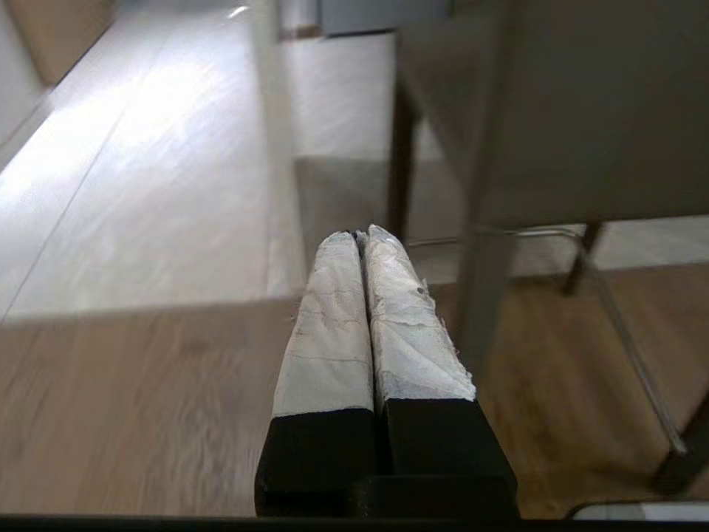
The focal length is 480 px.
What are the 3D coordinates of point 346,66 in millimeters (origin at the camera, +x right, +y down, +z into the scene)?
(-39, -828, 2004)

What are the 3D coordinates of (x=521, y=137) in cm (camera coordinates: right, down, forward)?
(11.1, -8.7, 33.4)

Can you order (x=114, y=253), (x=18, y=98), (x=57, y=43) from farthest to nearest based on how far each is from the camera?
(x=57, y=43), (x=18, y=98), (x=114, y=253)

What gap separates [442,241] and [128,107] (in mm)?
1381

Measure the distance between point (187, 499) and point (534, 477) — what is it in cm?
55.0

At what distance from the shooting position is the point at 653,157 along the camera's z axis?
354mm

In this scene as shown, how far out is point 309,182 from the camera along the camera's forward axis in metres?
1.40

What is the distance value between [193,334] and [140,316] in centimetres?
14.0

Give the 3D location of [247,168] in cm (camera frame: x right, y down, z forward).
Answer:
(-32.8, -29.9, 145.2)

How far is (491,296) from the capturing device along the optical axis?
437 millimetres

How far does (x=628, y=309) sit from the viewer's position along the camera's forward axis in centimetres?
102.5

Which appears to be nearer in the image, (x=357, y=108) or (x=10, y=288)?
(x=10, y=288)

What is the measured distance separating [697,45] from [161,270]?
1066 millimetres

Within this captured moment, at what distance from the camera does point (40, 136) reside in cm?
165.8

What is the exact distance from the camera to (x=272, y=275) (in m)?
1.10

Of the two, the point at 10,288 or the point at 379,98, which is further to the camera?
the point at 379,98

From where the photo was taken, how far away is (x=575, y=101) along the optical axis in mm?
321

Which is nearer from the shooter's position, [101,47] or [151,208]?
[151,208]

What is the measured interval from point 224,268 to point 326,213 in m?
0.32

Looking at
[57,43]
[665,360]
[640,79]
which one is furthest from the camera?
[57,43]

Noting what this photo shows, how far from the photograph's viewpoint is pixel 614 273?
1097 mm

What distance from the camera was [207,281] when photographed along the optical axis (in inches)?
42.93

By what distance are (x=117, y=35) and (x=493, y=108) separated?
2824mm
